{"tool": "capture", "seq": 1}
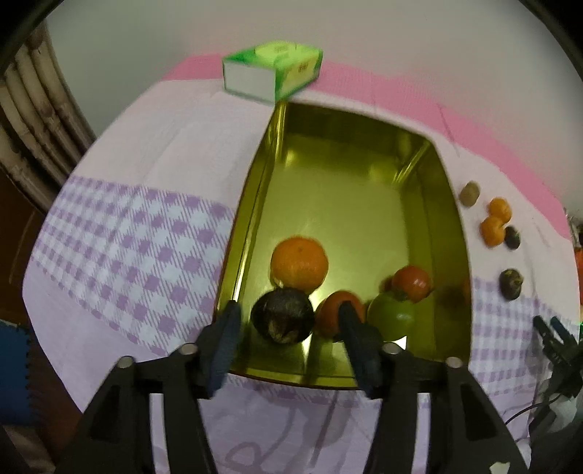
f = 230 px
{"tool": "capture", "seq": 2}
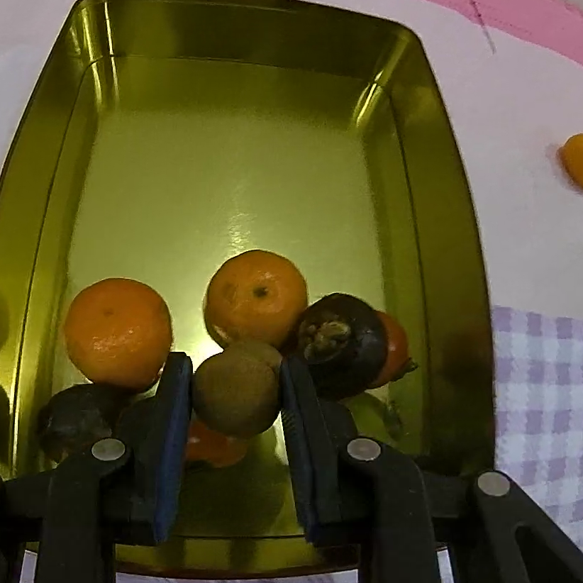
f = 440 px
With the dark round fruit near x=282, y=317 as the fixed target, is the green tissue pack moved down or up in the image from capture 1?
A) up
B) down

B

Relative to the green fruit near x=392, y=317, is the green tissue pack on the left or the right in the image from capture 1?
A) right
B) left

B

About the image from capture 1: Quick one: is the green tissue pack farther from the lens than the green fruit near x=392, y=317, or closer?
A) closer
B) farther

B

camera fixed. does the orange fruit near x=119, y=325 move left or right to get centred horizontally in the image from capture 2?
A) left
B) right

B

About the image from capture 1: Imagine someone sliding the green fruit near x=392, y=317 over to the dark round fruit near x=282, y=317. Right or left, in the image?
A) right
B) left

B

